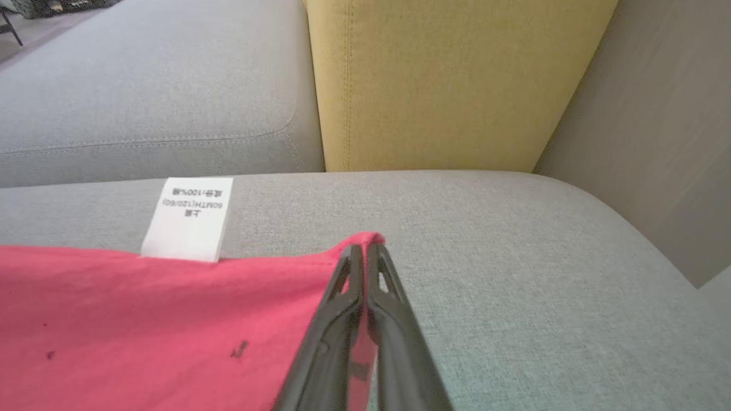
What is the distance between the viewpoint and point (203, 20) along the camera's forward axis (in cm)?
67.8

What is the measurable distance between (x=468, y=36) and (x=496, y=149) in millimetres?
152

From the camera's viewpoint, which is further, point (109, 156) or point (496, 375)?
point (109, 156)

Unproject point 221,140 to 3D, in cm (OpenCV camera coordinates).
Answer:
(-18.8, -8.4, 40.8)

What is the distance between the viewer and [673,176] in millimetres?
305

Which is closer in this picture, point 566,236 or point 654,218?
point 566,236

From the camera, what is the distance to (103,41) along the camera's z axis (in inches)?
21.98

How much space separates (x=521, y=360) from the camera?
16.4 cm

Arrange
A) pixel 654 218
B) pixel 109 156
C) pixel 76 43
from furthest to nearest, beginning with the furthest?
pixel 76 43
pixel 109 156
pixel 654 218

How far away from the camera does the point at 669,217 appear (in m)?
0.31

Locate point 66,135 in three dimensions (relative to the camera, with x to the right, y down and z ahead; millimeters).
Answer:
(-375, -89, 379)

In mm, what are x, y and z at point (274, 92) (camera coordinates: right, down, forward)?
(-139, -172, 485)

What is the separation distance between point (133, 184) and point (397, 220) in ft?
0.79

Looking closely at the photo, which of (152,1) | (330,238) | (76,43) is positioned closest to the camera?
(330,238)

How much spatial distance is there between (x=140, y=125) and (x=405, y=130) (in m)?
0.33

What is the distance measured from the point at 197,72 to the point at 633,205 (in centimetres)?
60.5

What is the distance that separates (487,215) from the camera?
0.27m

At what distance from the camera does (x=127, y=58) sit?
496mm

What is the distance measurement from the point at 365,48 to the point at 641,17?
11.25 inches

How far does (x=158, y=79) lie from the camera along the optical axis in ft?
1.49

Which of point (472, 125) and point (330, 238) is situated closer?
point (330, 238)

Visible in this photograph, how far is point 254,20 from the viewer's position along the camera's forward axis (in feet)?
2.38

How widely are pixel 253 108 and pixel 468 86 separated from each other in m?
0.28
